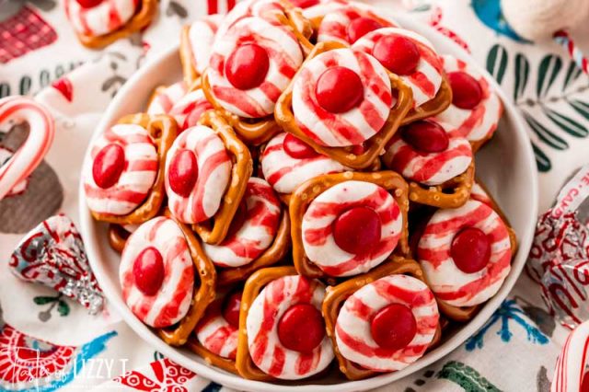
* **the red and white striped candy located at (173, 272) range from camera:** 28.0 cm
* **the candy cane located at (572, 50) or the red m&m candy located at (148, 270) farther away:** the candy cane
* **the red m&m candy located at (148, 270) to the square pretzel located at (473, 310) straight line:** 8.5 cm
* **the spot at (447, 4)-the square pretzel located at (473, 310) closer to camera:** the square pretzel located at (473, 310)
